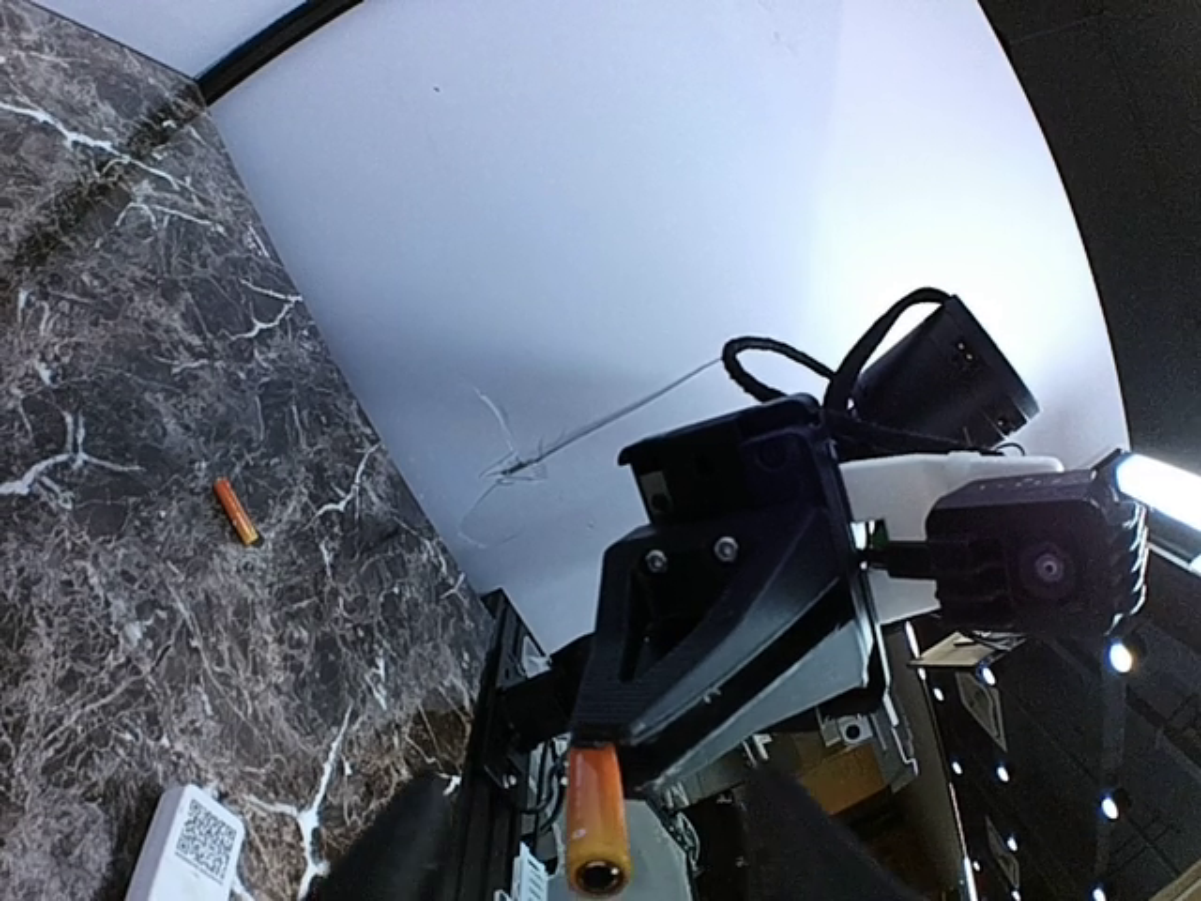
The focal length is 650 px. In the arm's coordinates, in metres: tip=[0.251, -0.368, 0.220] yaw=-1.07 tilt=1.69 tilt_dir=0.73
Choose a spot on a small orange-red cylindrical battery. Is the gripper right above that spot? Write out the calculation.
Small orange-red cylindrical battery: pixel (597, 836)
Going straight down, the gripper lands: below the picture
Gap right in the picture: about 0.009 m
Gap up in the picture: about 0.000 m
Picture right, in the arm's axes = (cos(yaw), sin(yaw)) = (cos(-1.07), sin(-1.07)) = (0.480, -0.877)
Picture up, in the arm's axes = (-sin(yaw), cos(yaw)) = (0.877, 0.480)
Move = gap right * picture right + gap up * picture up = 0.009 * (0.480, -0.877) + 0.000 * (0.877, 0.480) = (0.004, -0.008) m
Target = tip + move = (0.251, -0.368) + (0.004, -0.008) = (0.255, -0.376) m
Length of the move = sqrt(0.004^2 + (-0.008)^2) = 0.009 m
Lined up (within 0.02 m)? 0.009 < 0.02, so yes
